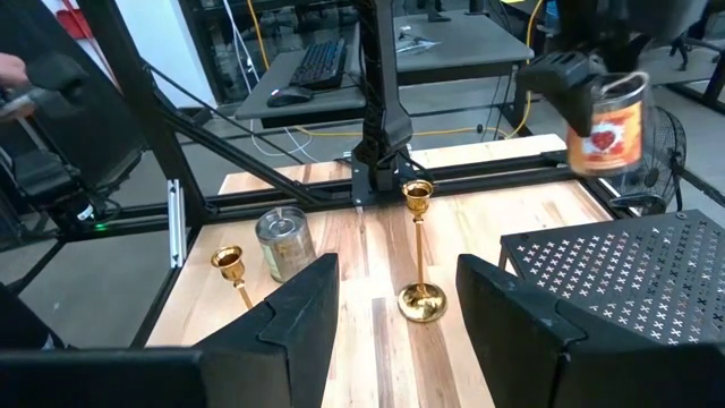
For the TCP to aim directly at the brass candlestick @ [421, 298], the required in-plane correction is 60 millimeters right and 242 millimeters down.
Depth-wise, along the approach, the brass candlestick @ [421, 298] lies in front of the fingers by 330 millimeters.
